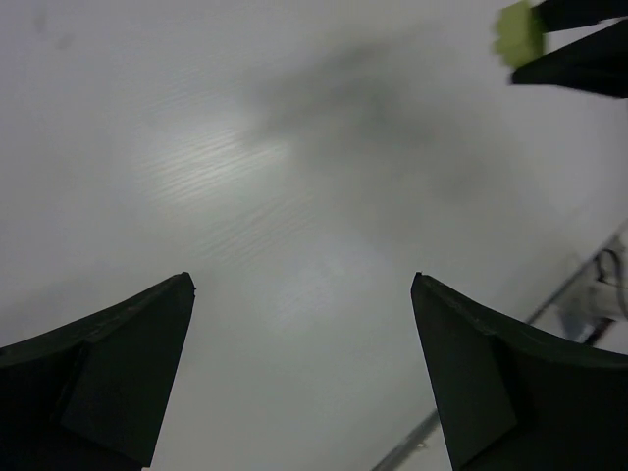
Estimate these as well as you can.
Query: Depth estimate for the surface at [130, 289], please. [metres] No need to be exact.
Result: 0.28 metres
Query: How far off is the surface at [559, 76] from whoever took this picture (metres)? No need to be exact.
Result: 0.27 metres
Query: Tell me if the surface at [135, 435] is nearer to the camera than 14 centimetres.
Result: yes
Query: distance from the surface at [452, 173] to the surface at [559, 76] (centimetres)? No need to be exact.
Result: 17 centimetres
